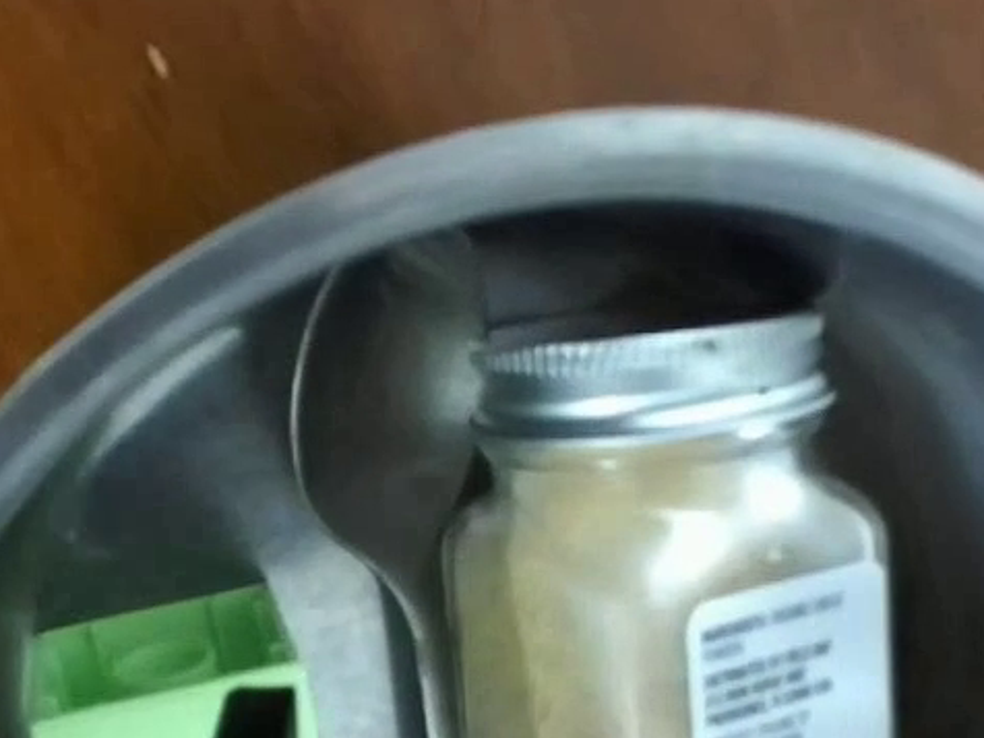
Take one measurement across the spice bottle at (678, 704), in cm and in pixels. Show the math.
Physical span ~ 5.0 cm
Edges: (465, 721), (890, 689)
Span in pixels = sqrt((890 - 465)**2 + (721 - 689)**2) = 426 px
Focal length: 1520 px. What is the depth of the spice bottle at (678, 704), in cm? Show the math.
Depth = focal length * physical span / span in pixels = 1520 * 5.0 / 426 = 17.8 cm
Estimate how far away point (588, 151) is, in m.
0.138
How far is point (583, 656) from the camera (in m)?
0.169
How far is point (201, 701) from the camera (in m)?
0.181
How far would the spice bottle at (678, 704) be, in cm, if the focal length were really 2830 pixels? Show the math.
Depth = focal length * physical span / span in pixels = 2830 * 5.0 / 426 = 33.2 cm
